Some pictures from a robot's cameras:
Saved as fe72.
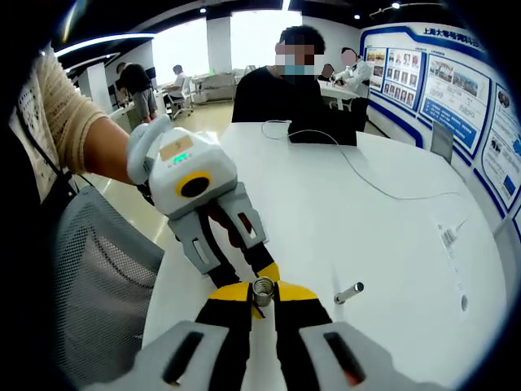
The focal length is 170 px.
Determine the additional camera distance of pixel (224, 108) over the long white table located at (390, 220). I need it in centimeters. 323.3 centimetres.
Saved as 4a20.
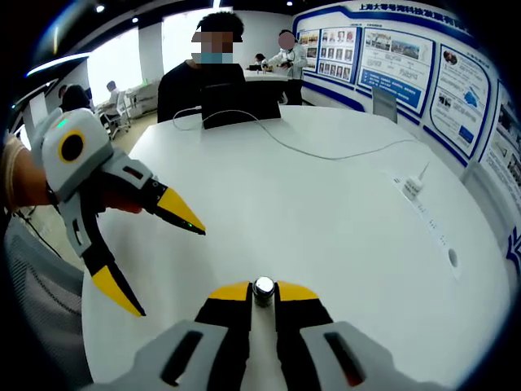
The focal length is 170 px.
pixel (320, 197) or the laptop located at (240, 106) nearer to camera Pixel (320, 197).
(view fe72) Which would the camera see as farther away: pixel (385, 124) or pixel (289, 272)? Pixel (385, 124).
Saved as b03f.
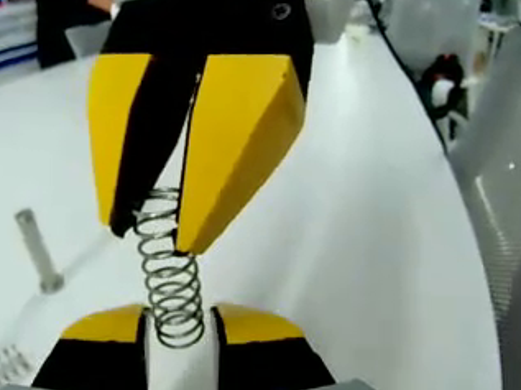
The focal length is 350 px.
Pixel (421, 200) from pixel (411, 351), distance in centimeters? 15.5 centimetres.
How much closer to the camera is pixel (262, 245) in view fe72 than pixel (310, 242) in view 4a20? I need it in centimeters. 3.4 centimetres.
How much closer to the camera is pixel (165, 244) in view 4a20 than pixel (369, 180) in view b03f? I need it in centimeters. 13.8 centimetres.
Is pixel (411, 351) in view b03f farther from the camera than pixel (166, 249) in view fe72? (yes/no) No.
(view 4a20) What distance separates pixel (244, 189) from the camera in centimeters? 25.0 centimetres.
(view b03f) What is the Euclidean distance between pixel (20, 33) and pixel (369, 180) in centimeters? 259.3 centimetres.
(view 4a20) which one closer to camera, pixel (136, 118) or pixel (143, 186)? Pixel (143, 186).
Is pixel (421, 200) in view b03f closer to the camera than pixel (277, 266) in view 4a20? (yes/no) No.
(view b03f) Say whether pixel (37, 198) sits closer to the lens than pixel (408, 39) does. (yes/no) Yes.
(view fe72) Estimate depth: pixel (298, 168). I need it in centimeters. 38.8 centimetres.
